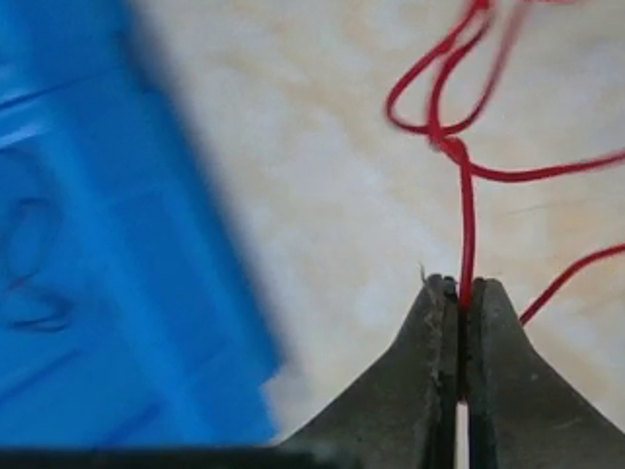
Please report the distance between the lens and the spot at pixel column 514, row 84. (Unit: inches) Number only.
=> 8.6
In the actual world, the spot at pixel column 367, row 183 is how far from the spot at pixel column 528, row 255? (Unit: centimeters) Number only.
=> 6.2
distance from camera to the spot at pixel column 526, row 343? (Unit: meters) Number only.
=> 0.111
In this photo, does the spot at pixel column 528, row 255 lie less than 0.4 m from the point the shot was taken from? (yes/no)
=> yes
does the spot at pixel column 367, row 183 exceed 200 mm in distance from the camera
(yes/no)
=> yes
